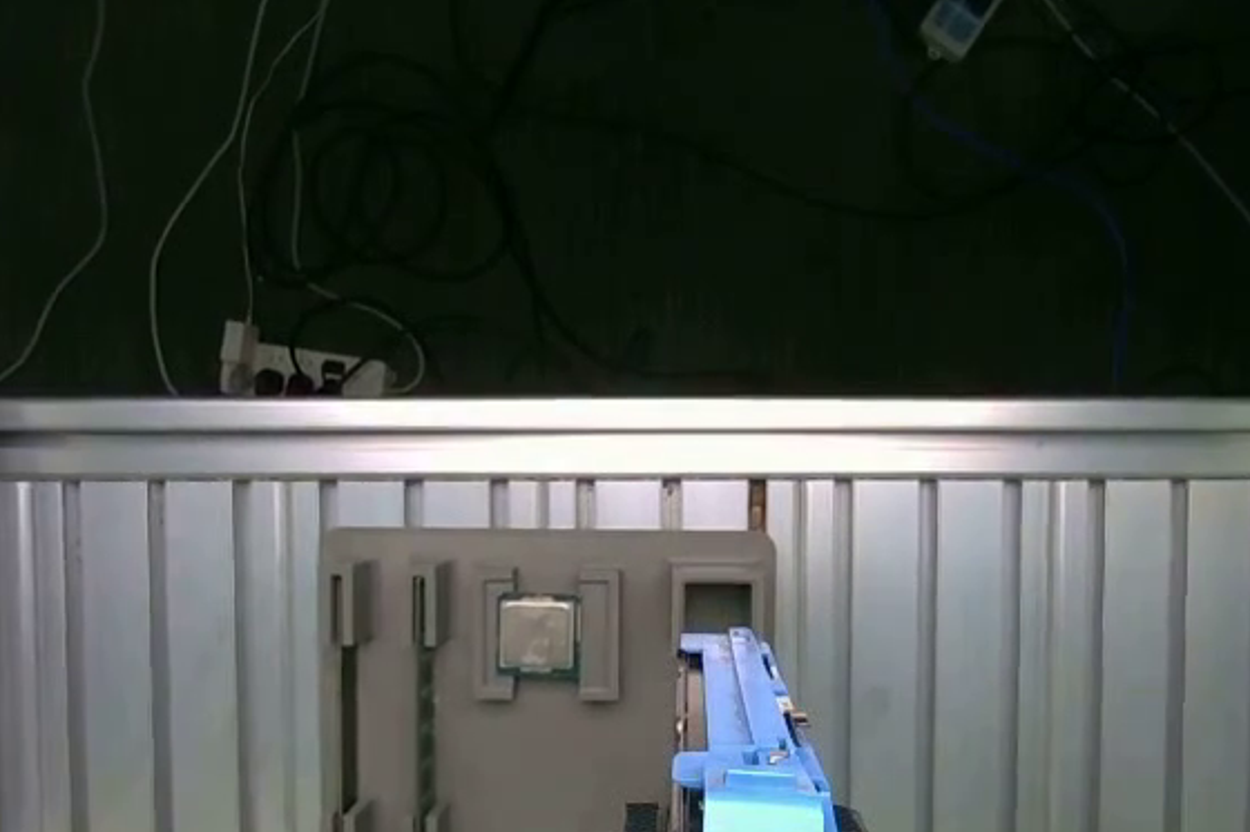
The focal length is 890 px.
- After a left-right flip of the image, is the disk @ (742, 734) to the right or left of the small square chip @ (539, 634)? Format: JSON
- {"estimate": "left"}
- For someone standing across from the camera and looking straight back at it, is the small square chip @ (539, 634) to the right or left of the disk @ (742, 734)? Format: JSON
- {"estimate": "right"}
